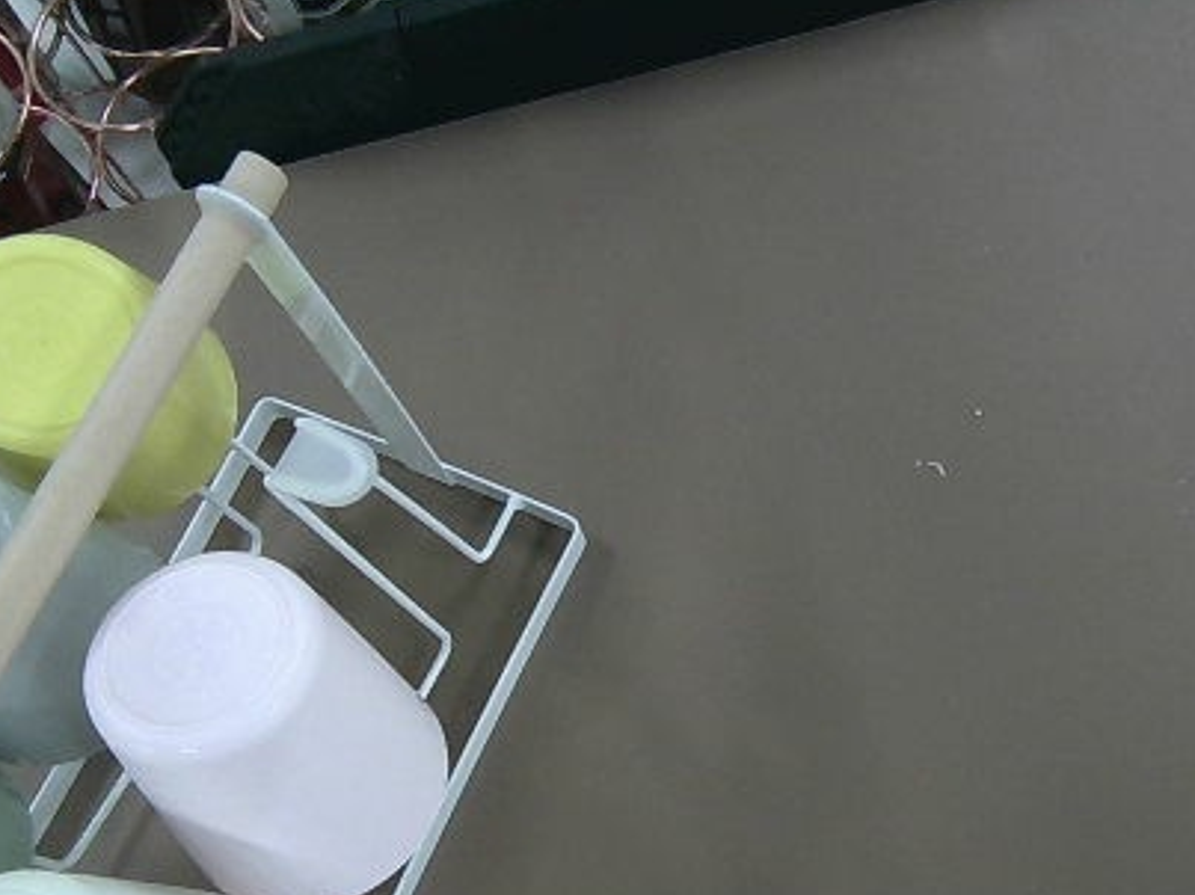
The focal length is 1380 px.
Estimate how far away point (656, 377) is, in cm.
50.7
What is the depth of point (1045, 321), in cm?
50.3
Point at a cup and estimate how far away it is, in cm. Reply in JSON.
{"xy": [280, 745], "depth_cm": 31.7}
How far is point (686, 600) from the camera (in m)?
0.48
